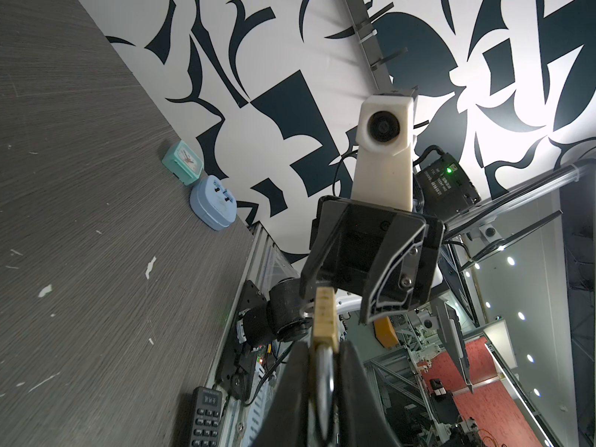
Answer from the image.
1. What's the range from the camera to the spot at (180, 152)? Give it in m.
Measured from the camera, the spot at (180, 152) is 0.487 m away.
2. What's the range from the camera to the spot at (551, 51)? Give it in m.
Measured from the camera, the spot at (551, 51) is 0.501 m away.
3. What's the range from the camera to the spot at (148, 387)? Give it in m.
Measured from the camera, the spot at (148, 387) is 0.300 m away.
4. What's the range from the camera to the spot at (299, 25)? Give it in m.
Measured from the camera, the spot at (299, 25) is 0.511 m away.
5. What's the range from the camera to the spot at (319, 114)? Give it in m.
Measured from the camera, the spot at (319, 114) is 0.589 m away.
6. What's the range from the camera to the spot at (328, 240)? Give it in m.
Measured from the camera, the spot at (328, 240) is 0.159 m away.
